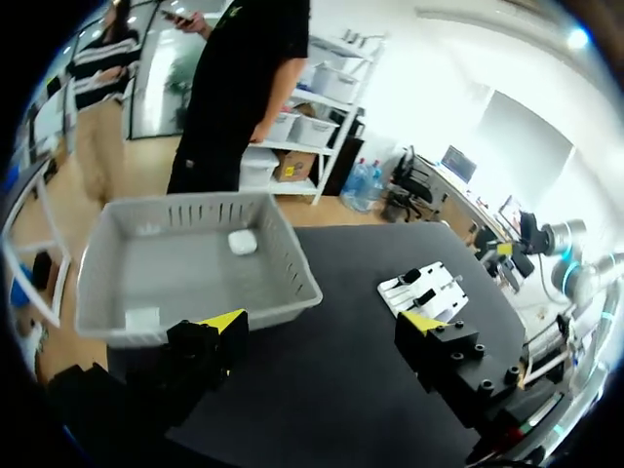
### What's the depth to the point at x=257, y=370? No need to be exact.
About 0.22 metres

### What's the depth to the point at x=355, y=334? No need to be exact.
About 0.31 metres

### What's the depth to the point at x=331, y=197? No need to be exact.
About 2.23 metres

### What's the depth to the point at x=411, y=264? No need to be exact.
About 0.51 metres

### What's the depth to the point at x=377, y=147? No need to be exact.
About 2.28 metres

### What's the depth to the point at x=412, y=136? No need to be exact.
About 2.29 metres

